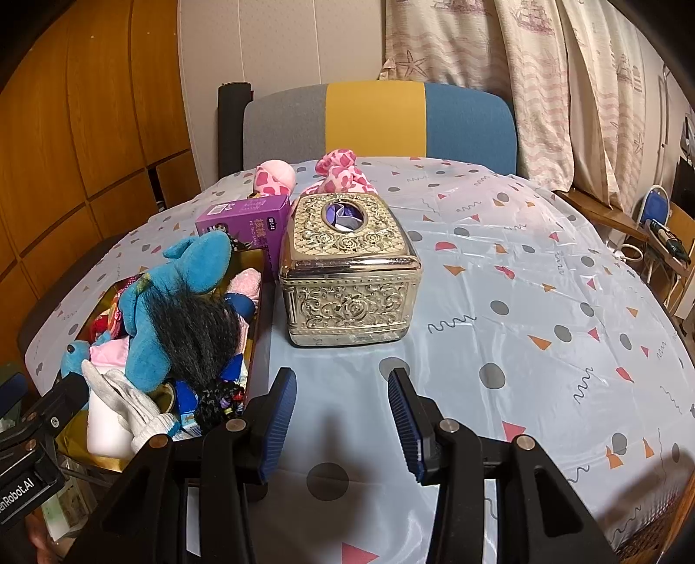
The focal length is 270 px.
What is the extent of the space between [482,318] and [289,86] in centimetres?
130.7

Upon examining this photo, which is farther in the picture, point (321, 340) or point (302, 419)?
point (321, 340)

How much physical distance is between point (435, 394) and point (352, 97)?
1.031 metres

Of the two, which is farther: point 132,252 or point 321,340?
point 132,252

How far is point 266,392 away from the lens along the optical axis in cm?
22.5

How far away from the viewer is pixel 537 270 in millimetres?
359

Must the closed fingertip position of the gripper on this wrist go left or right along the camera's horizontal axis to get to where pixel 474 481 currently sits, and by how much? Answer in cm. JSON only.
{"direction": "right", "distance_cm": 3.3}

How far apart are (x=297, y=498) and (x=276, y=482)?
2.1cm

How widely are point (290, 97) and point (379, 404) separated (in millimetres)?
1135

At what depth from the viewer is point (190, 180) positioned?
1.256 m

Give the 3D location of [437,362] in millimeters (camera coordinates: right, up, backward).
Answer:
(94, -59, -247)

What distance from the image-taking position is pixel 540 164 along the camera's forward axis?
2.410ft

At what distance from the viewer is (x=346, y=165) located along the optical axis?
376mm

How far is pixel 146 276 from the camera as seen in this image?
0.223 metres

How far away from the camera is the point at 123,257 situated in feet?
1.637

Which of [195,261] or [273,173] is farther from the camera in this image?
[273,173]

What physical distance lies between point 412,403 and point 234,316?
182 mm

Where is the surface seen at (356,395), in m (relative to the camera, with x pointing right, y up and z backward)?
(0.013, -0.081, -0.222)

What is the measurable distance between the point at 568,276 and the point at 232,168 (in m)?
1.307

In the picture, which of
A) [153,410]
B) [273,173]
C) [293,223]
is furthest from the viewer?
[273,173]

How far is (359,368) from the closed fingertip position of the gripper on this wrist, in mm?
120

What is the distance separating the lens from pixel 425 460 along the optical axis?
0.066 meters

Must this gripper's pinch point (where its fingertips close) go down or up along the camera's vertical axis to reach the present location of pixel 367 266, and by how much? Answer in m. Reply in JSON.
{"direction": "up", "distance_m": 0.065}

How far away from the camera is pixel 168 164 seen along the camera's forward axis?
103.9 cm

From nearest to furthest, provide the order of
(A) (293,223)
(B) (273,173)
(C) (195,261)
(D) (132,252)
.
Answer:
(C) (195,261) < (A) (293,223) < (B) (273,173) < (D) (132,252)

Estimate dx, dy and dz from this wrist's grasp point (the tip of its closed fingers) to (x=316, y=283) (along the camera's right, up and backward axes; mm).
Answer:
(-21, 52, -80)

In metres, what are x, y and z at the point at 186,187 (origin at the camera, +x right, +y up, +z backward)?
(-0.883, 0.656, -1.226)
